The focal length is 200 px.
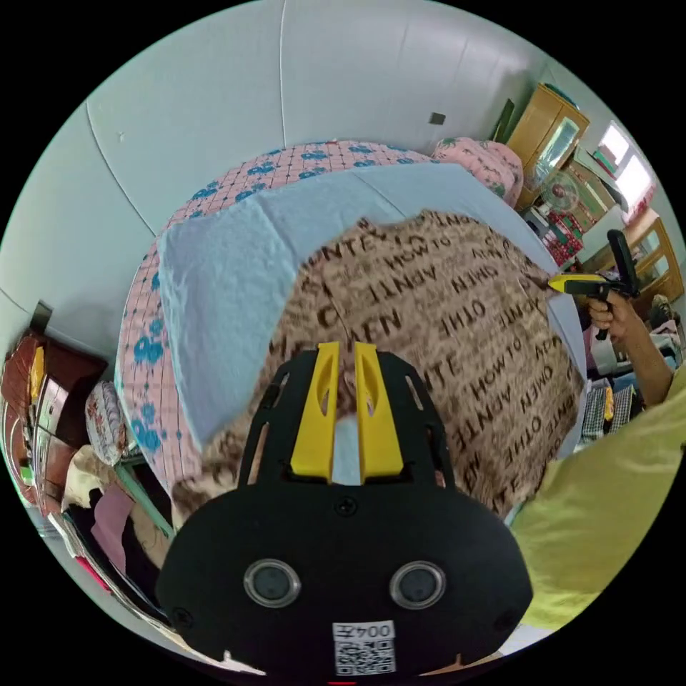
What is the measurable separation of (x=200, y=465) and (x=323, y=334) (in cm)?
35.1

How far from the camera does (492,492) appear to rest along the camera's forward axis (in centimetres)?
30.2

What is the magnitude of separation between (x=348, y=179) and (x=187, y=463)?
35.40 inches

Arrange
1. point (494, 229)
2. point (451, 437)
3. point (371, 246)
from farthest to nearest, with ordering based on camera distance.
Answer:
point (494, 229)
point (371, 246)
point (451, 437)

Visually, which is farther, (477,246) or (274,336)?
(477,246)

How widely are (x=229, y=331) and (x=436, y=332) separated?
0.42m

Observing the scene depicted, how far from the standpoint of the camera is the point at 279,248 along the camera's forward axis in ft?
1.41

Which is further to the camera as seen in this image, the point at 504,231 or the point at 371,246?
the point at 504,231

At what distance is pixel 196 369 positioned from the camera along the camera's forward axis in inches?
12.76

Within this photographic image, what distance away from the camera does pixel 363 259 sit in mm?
425

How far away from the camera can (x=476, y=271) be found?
0.46 metres

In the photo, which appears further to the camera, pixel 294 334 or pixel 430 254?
pixel 430 254

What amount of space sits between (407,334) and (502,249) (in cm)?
50.1

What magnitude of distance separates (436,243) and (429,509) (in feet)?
1.91

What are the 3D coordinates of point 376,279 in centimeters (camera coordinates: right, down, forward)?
(6.8, -14.7, 41.2)

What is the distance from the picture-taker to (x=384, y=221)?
1.587 feet

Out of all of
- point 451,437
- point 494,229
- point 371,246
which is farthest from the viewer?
point 494,229

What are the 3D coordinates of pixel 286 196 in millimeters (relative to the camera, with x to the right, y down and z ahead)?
(-175, -454, 491)

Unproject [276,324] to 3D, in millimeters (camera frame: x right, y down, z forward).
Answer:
(-132, -46, 376)

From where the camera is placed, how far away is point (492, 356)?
1.282 feet

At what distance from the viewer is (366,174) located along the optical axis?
0.56 meters

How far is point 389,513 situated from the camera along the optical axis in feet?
0.14

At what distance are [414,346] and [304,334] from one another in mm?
208
